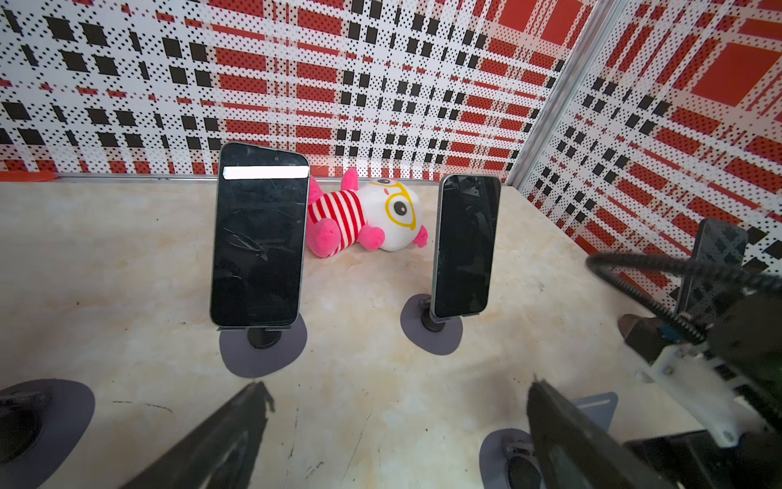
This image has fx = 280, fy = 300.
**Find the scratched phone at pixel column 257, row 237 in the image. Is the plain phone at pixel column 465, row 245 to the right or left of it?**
right

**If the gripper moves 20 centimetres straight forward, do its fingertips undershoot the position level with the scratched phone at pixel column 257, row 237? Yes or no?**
no

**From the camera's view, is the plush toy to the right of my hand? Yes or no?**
no

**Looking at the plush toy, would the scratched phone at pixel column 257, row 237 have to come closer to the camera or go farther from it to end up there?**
farther

